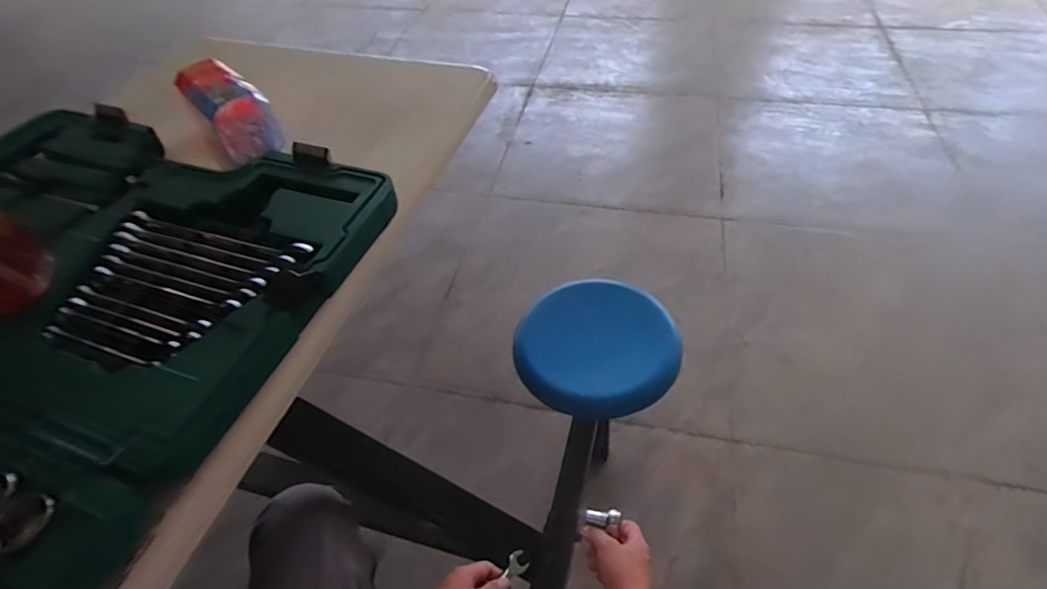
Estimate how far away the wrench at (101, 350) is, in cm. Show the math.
Opposite edges: (45, 327), (158, 365)
Physical span parallel to the image plane ≈ 10.9 cm
Span in the image = sqrt((158 - 45)^2 + (365 - 327)^2) = 119 px
Focal length ≈ 540 px
Distance = focal length * physical span / span in the image = 540 * 10.9 / 119 = 49.5 cm
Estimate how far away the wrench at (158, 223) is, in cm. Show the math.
Opposite edges: (125, 221), (315, 249)
Physical span parallel to the image plane ≈ 20.8 cm
Span in the image = sqrt((315 - 125)^2 + (249 - 221)^2) = 192 px
Distance = focal length * physical span / span in the image = 540 * 20.8 / 192 = 58.5 cm
